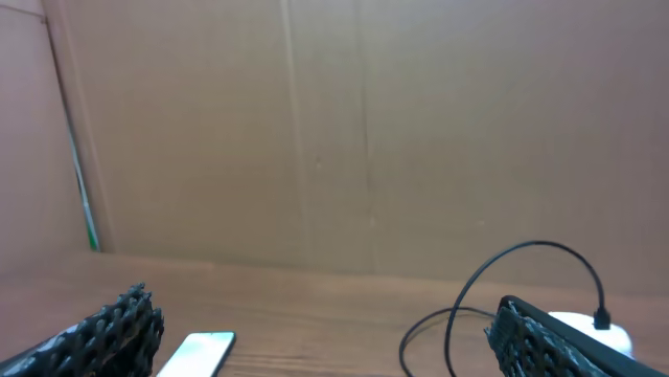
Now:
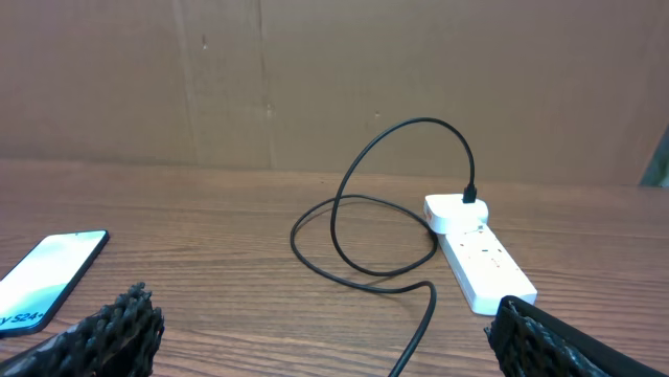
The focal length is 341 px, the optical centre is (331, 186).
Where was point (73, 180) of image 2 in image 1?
[206, 279]
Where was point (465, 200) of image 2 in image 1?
[597, 325]
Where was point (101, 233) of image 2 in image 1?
[230, 334]
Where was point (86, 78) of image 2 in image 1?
[224, 193]
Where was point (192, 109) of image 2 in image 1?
[305, 218]
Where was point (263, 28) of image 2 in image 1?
[369, 149]
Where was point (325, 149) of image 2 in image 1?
[428, 255]
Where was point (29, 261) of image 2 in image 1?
[176, 357]
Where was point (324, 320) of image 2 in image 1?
out of view
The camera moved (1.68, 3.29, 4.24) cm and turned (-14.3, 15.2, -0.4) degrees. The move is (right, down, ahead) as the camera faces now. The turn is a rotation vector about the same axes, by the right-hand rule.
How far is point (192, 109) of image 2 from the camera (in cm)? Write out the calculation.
Same point in image 1: (305, 218)
Lens distortion: small
With the camera's turn undone = (305, 218) rotated by (14.3, -15.2, 0.4) degrees = (209, 131)
Parallax in y = 131 - 109 = 22 px
Pixels from centre = 131 - 186 = -55 px
Depth = (focal length * move down - pixels from centre * move ahead) / parallax = (341 * 3.29 - (-55) * 4.24) / 22 = (1121.89 - (-233.2)) / 22 = 1355.09 / 22 = 61.6 cm
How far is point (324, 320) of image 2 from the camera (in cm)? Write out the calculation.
Same point in image 1: out of view, so can't triangulate
Estimated depth ≈ 31.8 cm
